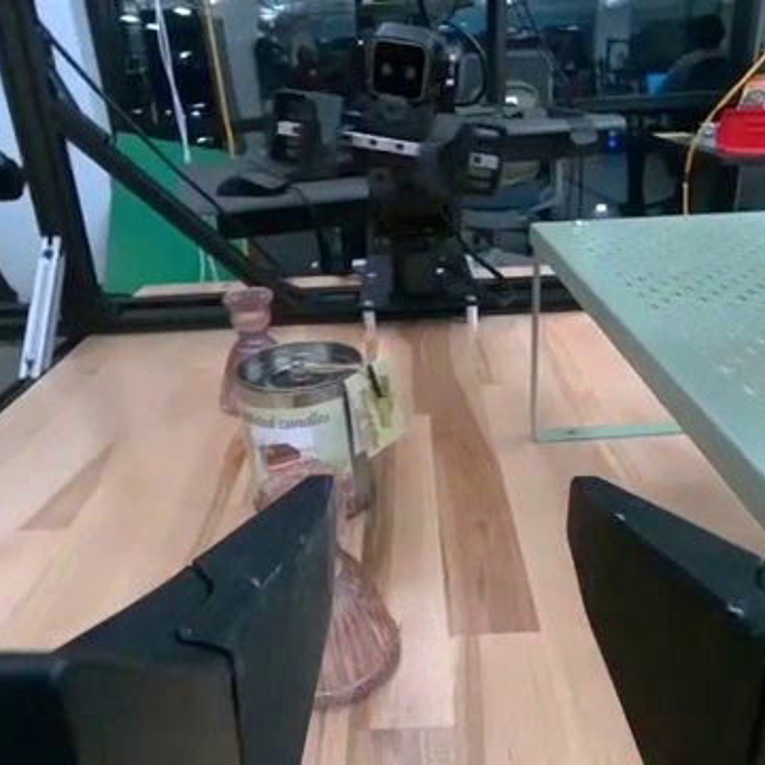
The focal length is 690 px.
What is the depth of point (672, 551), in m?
0.077
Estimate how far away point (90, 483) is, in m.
0.473
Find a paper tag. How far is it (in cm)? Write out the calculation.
Location: (370, 389)
Opposite edges: (368, 365), (383, 449)
Size in pixels = √((383 - 368)² + (449 - 365)²) = 85 px
Real size ≈ 5.1 cm
Depth = focal length · real size / size in pixels = 690 · 5.1 / 85 = 41.4 cm
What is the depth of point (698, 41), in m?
3.267
